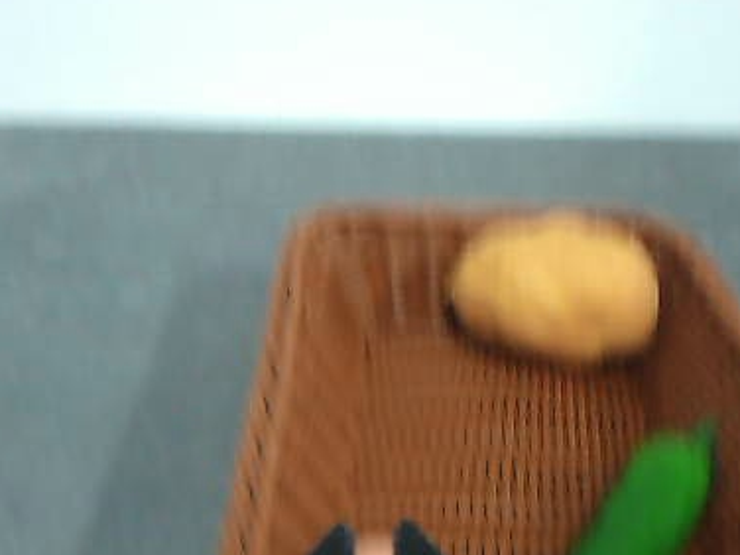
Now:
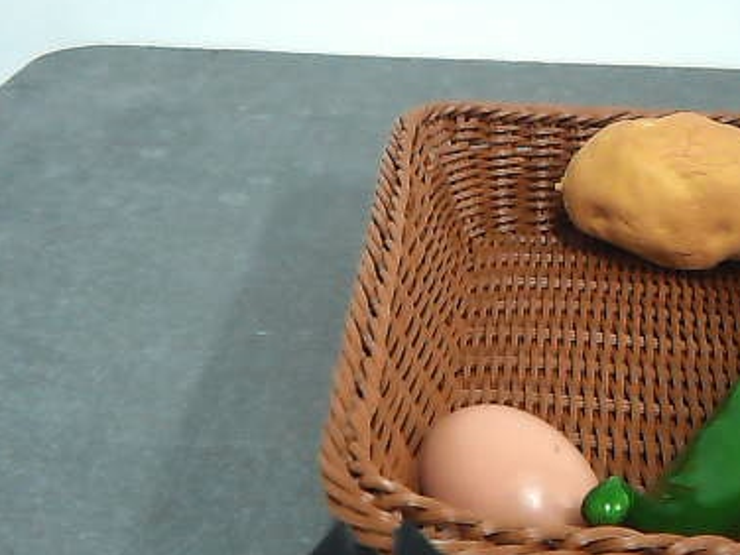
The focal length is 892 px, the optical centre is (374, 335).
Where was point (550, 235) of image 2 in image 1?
[441, 332]
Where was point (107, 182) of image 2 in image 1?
[4, 280]
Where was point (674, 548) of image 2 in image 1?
out of view
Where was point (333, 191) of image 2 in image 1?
[234, 283]
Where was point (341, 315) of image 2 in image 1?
[241, 423]
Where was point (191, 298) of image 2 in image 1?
[91, 410]
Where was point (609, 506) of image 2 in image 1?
out of view
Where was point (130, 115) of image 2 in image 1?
[29, 202]
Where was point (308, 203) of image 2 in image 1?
[208, 297]
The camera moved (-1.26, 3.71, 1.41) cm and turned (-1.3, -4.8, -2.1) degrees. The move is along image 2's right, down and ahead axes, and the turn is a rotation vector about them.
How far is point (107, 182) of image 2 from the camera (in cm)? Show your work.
In image 1: (4, 280)
Lens distortion: small
With the camera's turn undone = (4, 280) rotated by (1.3, 4.8, 2.1) degrees = (91, 250)
Shift in y = 250 - 182 = 68 px
Pixels from centre = 250 - 335 = -85 px
Depth = (focal length * move down - pixels from centre * move ahead) / shift = (892 * 3.71 - (-85) * 1.41) / 68 = (3309.32 - (-119.85)) / 68 = 3429.17 / 68 = 50.4 cm
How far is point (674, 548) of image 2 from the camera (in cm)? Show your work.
In image 1: out of view, so can't triangulate
Depth: about 19.7 cm
